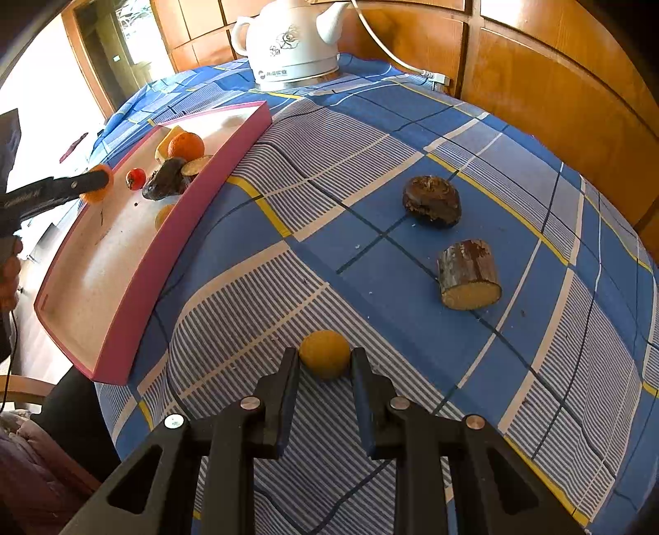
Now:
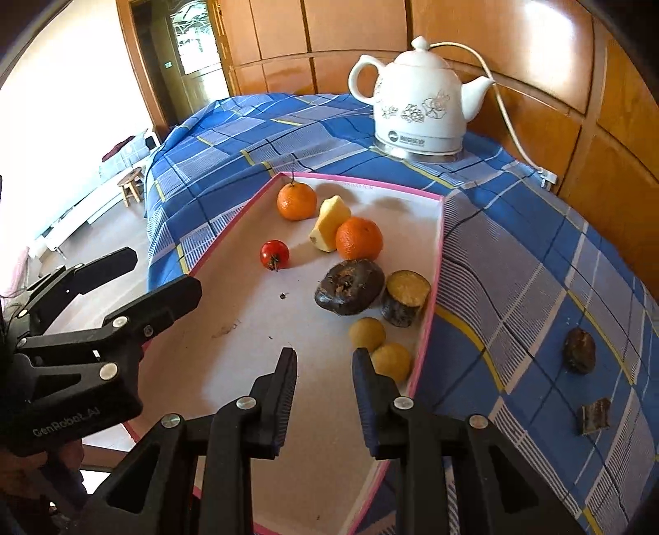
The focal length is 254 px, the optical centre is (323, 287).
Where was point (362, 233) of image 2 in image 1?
[179, 141]
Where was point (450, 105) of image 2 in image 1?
[304, 34]
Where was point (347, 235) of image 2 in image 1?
[171, 146]
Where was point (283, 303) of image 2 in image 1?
[135, 208]
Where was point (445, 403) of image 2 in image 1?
[203, 242]
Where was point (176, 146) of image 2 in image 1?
[113, 131]
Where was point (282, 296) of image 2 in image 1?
[135, 205]
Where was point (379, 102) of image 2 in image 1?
[248, 51]
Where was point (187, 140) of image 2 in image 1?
[122, 123]
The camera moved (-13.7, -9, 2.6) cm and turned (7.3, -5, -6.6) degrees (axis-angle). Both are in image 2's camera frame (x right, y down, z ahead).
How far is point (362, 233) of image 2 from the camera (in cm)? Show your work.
In image 1: (179, 141)
Lens distortion: too large to triangulate
Estimated depth ≈ 19.2 cm
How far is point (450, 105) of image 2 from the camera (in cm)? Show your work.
In image 1: (304, 34)
Lens distortion: too large to triangulate
Estimated depth ≈ 24.4 cm
